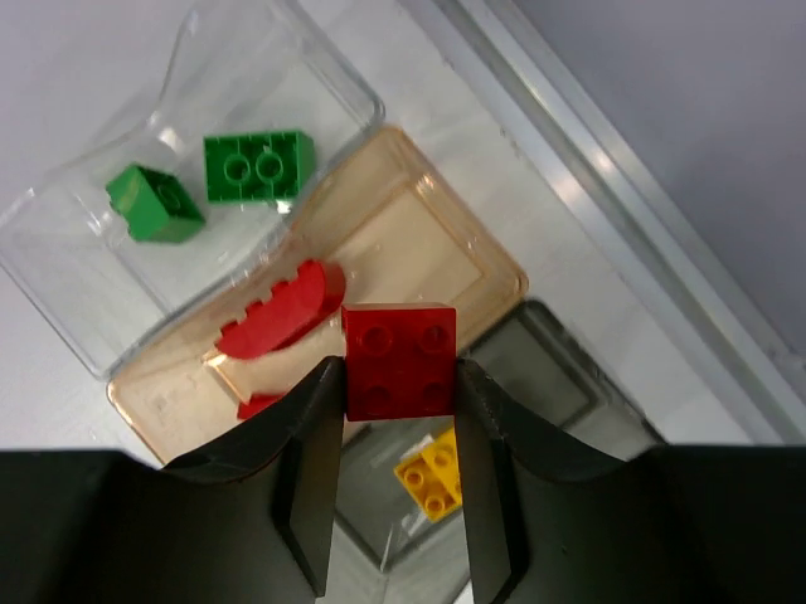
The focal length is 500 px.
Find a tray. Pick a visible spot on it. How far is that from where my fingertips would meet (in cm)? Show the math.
Where the fingertips would meet: at (398, 369), depth ~ 14.9 cm
Tray: at (384, 214), depth ~ 24.3 cm
Ahead = object depth - fingertip depth = 24.3 - 14.9 = 9.4 cm
Right of the fingertips ~ -0.7 cm
Down from the fingertips ~ -6.3 cm
Distance = sqrt(ahead**2 + right**2 + down**2) = sqrt(9.4**2 + (-0.7)**2 + (-6.3)**2) = 11.3 cm
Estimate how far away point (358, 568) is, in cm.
26.3
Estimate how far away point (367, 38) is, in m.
0.239
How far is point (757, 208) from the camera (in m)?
0.206
